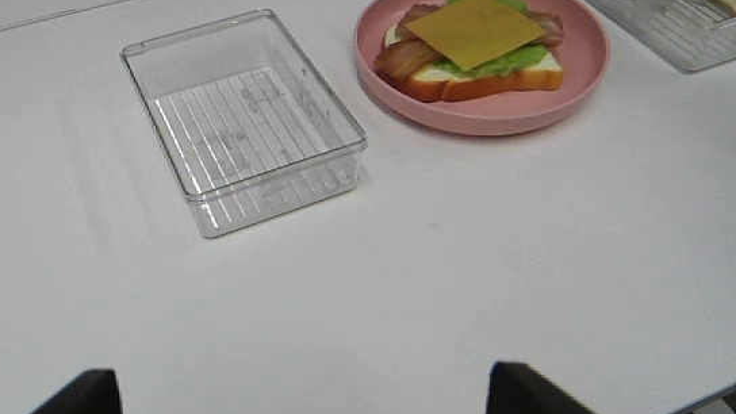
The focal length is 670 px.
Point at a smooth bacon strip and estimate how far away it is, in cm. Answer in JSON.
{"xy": [406, 56], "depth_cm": 55.3}
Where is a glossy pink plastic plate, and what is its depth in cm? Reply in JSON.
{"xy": [502, 114], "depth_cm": 53.8}
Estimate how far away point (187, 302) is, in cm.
43.7
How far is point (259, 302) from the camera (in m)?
0.435
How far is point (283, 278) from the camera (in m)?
0.447
